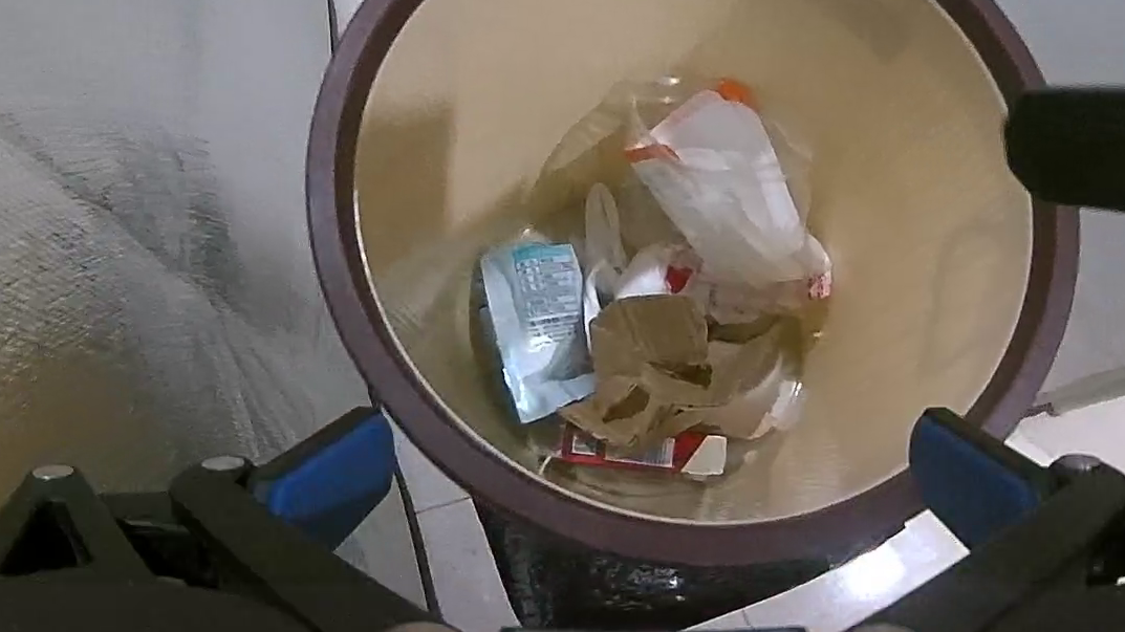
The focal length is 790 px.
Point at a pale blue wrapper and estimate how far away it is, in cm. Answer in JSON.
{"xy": [534, 307], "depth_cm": 39.8}
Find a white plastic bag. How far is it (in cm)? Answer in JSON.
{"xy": [727, 191], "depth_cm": 38.0}
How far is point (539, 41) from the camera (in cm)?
31.8
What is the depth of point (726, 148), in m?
0.380
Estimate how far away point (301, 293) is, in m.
0.475
